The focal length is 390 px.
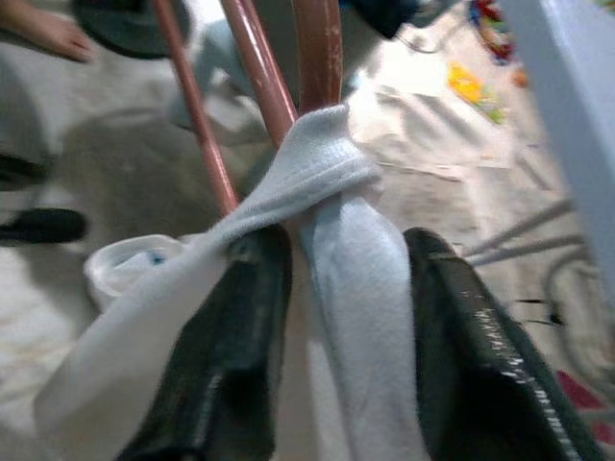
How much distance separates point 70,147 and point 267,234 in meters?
0.943

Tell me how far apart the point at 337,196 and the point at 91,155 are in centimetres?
93.7

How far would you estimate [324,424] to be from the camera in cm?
7.9

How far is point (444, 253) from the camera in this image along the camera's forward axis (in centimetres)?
7.6

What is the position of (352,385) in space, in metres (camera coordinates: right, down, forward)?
(0.009, 0.031, 0.074)

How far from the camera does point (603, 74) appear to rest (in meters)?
0.395

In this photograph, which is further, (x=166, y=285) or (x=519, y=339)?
(x=166, y=285)

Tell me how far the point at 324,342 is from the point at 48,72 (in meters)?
1.065

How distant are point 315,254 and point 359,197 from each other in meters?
0.016

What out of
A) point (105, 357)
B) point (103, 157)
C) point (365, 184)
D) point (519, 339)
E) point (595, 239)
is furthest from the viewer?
point (103, 157)

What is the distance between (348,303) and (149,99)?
1.026m

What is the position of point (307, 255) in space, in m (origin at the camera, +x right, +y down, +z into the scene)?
(0.000, 0.007, 0.084)

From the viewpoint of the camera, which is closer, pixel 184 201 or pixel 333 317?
pixel 333 317

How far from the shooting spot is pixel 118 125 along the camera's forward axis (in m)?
0.910

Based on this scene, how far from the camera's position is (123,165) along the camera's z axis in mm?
889

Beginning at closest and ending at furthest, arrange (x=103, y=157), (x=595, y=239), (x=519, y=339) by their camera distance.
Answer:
(x=519, y=339)
(x=595, y=239)
(x=103, y=157)

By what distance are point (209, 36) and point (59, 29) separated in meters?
0.387

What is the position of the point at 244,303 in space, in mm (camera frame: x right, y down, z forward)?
(-11, 13, 66)

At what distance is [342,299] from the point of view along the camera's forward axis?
78 millimetres

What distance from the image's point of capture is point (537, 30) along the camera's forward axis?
38.6 cm

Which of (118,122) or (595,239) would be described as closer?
(595,239)

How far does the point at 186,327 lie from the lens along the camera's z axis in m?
0.066

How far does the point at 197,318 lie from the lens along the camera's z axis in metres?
0.066
